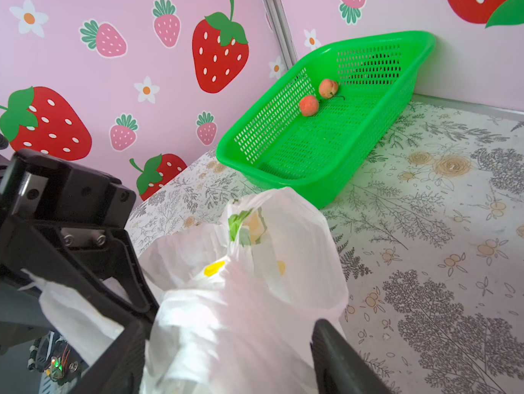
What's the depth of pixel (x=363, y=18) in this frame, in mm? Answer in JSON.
{"result_mm": 544}
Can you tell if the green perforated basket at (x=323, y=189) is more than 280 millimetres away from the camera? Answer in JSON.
{"result": true}
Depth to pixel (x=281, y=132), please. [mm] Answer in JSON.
{"result_mm": 601}
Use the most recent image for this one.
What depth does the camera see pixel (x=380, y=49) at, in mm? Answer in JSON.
{"result_mm": 530}
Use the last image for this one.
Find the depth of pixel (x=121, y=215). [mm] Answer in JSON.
{"result_mm": 166}
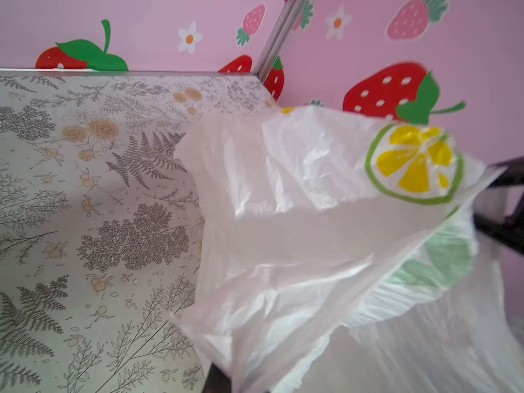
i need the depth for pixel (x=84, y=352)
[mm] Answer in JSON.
{"result_mm": 193}
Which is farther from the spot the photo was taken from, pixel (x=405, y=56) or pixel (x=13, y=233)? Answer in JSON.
{"result": "pixel (x=405, y=56)"}
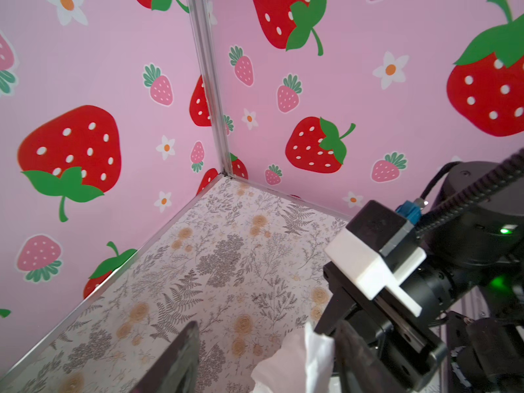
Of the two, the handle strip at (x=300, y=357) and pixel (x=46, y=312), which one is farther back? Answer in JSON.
{"result": "pixel (x=46, y=312)"}
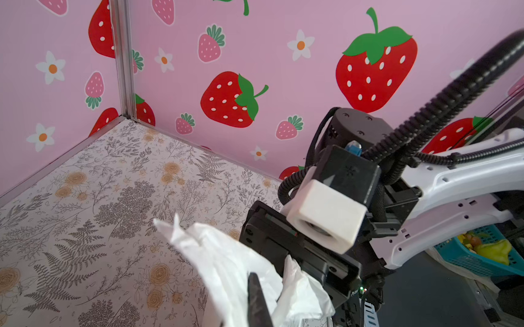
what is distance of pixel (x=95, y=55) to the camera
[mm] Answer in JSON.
{"result_mm": 506}
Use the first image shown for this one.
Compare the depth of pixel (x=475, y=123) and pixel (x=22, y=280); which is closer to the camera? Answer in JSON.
{"result": "pixel (x=22, y=280)"}
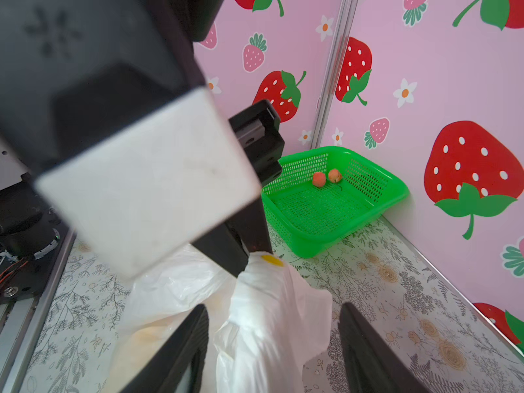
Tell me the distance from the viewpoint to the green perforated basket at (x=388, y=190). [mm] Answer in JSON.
{"result_mm": 581}
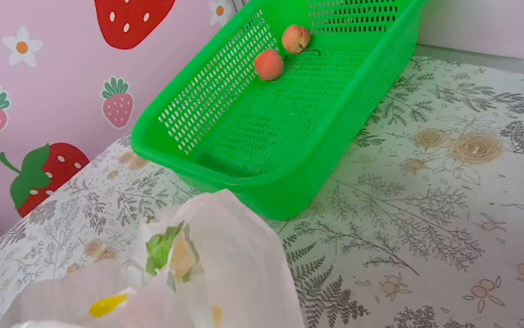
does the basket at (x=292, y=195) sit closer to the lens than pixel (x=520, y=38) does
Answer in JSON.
{"result": true}
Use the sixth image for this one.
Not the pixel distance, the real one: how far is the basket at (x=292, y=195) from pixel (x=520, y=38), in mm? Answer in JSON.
{"result_mm": 315}
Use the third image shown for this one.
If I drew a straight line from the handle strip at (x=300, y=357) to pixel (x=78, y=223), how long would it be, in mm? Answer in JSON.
{"result_mm": 577}
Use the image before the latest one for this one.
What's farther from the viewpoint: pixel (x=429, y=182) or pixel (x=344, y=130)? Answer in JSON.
{"result": "pixel (x=344, y=130)"}
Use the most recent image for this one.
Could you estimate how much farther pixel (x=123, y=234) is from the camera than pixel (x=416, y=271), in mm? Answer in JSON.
{"result_mm": 148}
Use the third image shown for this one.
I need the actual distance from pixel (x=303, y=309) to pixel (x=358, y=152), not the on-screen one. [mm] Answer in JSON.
{"result_mm": 392}
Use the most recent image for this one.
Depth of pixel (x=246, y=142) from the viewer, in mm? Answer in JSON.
{"result_mm": 549}
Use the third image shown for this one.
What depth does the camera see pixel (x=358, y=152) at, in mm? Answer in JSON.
{"result_mm": 575}
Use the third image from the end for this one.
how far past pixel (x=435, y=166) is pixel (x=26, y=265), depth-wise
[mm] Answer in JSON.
{"result_mm": 61}
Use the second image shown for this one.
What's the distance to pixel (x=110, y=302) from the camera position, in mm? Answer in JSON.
{"result_mm": 223}
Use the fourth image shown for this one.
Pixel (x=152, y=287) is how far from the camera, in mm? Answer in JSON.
{"result_mm": 370}
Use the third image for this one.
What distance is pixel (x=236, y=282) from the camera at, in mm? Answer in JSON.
{"result_mm": 531}
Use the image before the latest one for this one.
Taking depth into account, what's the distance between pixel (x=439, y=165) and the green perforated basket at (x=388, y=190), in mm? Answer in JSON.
{"result_mm": 134}
